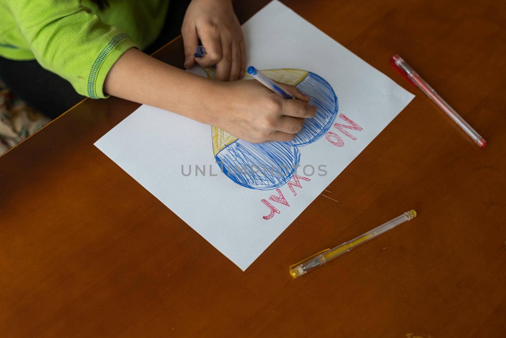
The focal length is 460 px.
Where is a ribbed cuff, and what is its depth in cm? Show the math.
Position in the image: (107, 64)
Endpoints: (88, 96), (124, 33)
Size in pixels = sqrt((124 - 88)^2 + (96 - 33)^2) = 73 px
Real size ≈ 8.2 cm
Distance from the camera = focal length * real size / size in pixels = 460 * 8.2 / 73 = 51.7 cm
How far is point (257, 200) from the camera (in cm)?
49.9
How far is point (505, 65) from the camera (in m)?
0.587
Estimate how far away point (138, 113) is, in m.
0.543
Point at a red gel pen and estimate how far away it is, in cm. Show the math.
Position in the image: (435, 98)
Endpoints: (392, 56), (486, 144)
Size in pixels = sqrt((486 - 392)^2 + (144 - 56)^2) = 129 px
Real size ≈ 15.7 cm
Distance from the camera = focal length * real size / size in pixels = 460 * 15.7 / 129 = 56.0 cm
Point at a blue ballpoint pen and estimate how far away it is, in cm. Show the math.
Position in the image: (268, 82)
Endpoints: (248, 68), (294, 98)
Size in pixels = sqrt((294 - 248)^2 + (98 - 68)^2) = 55 px
Real size ≈ 5.8 cm
Distance from the camera = focal length * real size / size in pixels = 460 * 5.8 / 55 = 48.5 cm
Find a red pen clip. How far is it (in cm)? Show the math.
Position in the image: (402, 68)
Endpoints: (392, 56), (417, 86)
Size in pixels = sqrt((417 - 392)^2 + (86 - 56)^2) = 39 px
Real size ≈ 4.9 cm
Distance from the camera = focal length * real size / size in pixels = 460 * 4.9 / 39 = 57.8 cm
